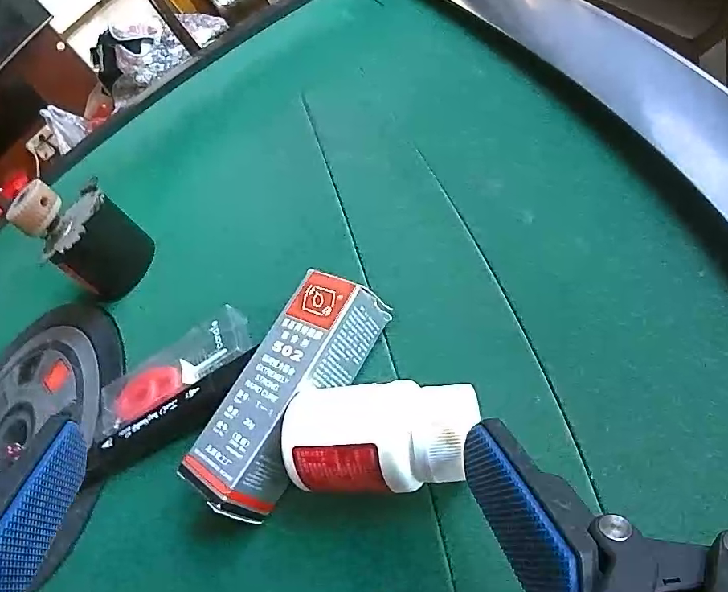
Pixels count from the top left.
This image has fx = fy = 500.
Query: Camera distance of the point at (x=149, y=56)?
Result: 148.0 centimeters
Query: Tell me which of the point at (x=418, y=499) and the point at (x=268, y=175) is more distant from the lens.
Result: The point at (x=268, y=175)
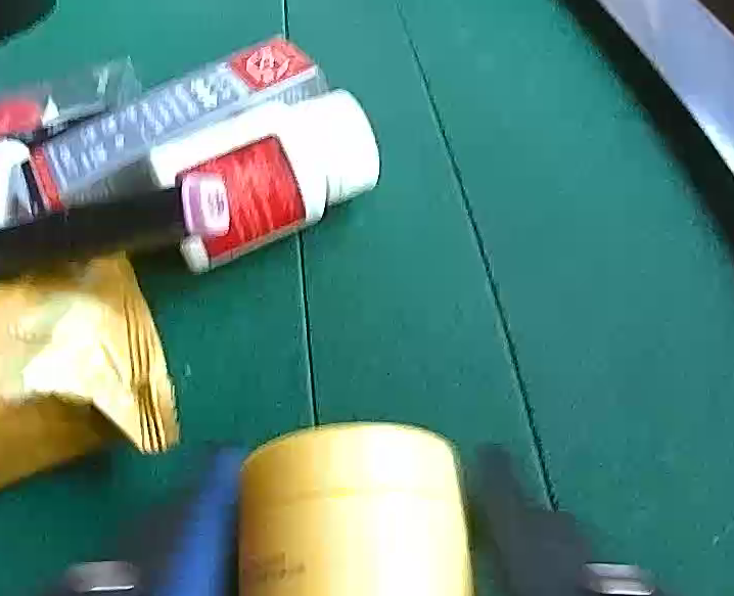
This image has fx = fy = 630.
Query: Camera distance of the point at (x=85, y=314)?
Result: 13.9 centimeters
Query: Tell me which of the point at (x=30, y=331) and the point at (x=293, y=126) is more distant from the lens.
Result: The point at (x=293, y=126)
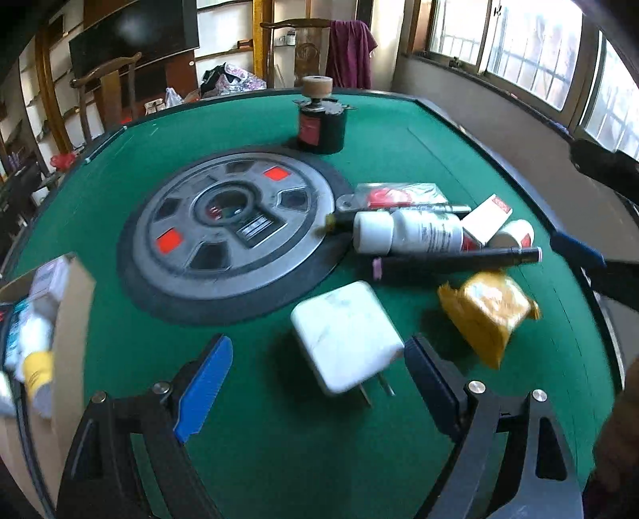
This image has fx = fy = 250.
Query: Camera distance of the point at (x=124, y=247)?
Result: 17.3 centimeters
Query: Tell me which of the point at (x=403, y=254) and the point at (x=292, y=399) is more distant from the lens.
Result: The point at (x=403, y=254)
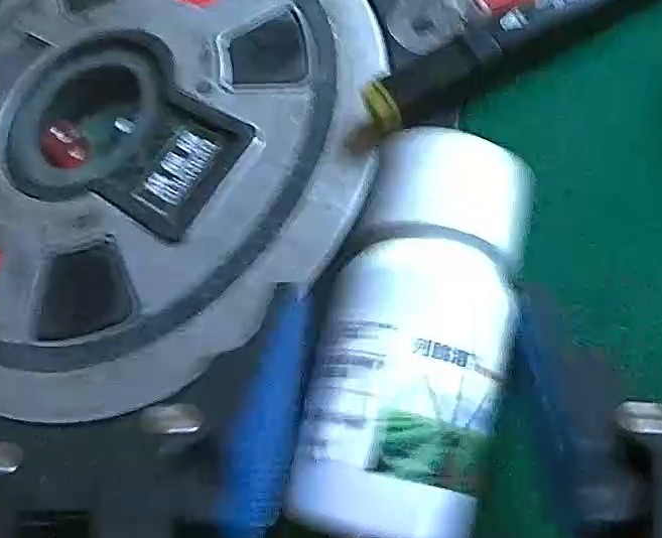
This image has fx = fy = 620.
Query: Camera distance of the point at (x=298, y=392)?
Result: 10.5 centimeters
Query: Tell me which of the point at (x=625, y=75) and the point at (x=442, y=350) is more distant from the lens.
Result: The point at (x=625, y=75)
